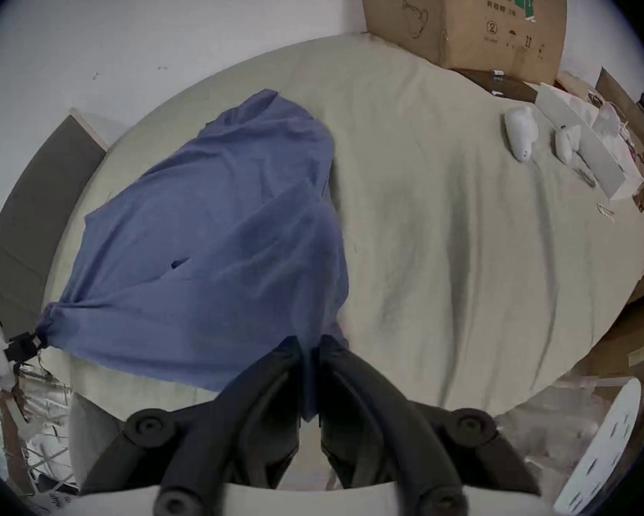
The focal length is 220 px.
Tell me the distance from the viewpoint to the surface at (x=341, y=232).
About 200 millimeters
I'd like to know which is nearer the camera: the surface at (x=455, y=278) or the surface at (x=295, y=134).
The surface at (x=455, y=278)
please estimate depth for the surface at (x=213, y=145)
About 275 millimeters
